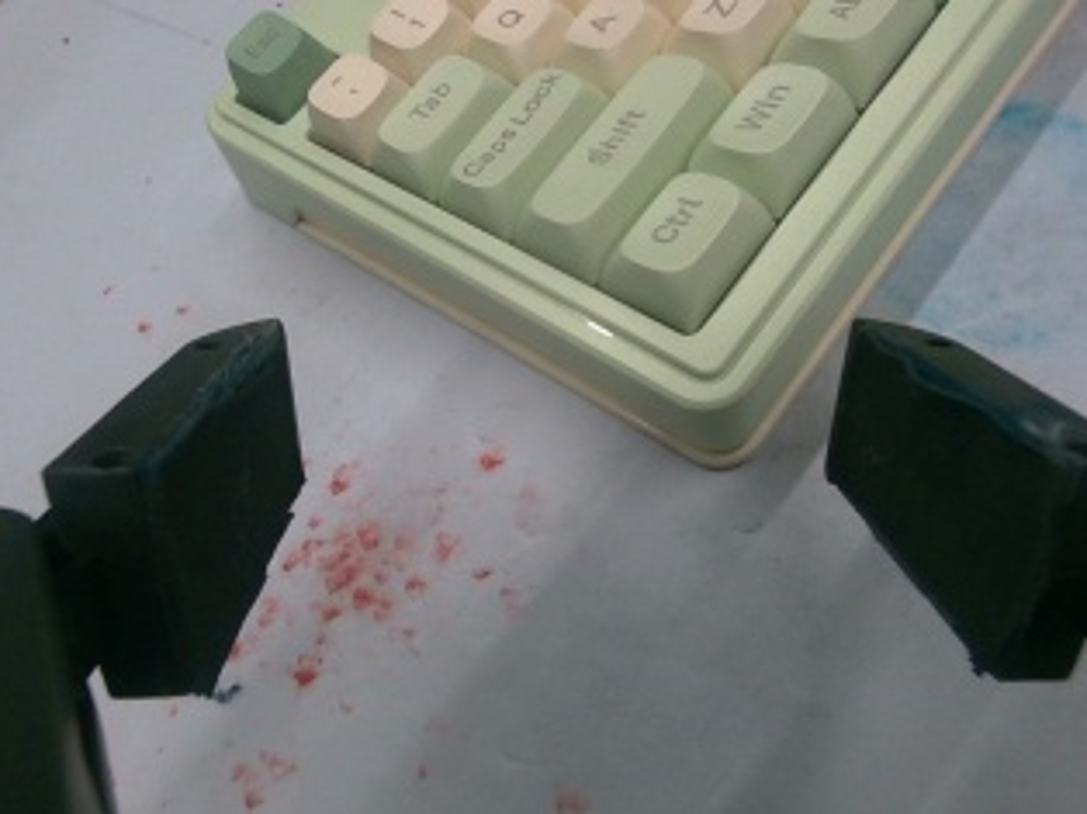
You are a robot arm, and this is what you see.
Not the length, the width: how wide is the Ctrl key @ (690, 244) in millimeters? Number only.

23

